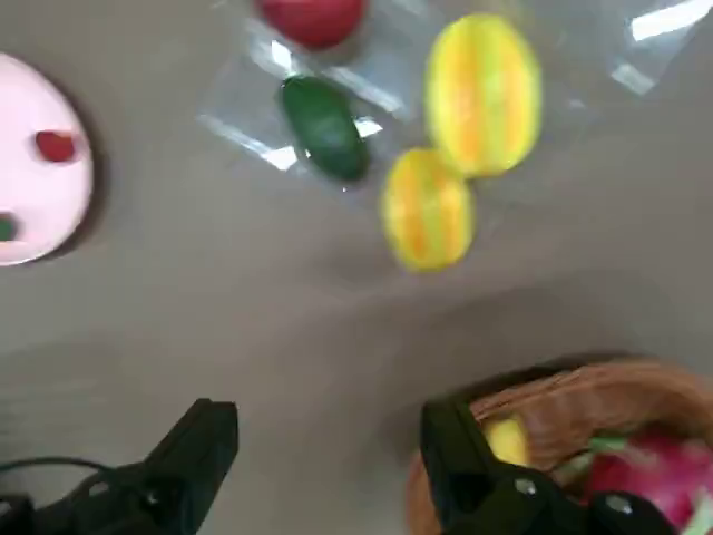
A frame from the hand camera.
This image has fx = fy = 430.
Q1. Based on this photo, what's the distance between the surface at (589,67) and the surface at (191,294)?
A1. Roughly 45.5 cm.

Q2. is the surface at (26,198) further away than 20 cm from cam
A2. yes

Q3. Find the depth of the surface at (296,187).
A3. It's roughly 42.9 cm from the lens.

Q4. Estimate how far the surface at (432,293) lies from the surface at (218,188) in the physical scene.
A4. Approximately 24.3 cm.

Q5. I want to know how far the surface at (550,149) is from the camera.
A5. The surface at (550,149) sits about 42.2 cm away.

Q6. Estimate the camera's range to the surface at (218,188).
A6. The camera is 43.0 cm from the surface at (218,188).

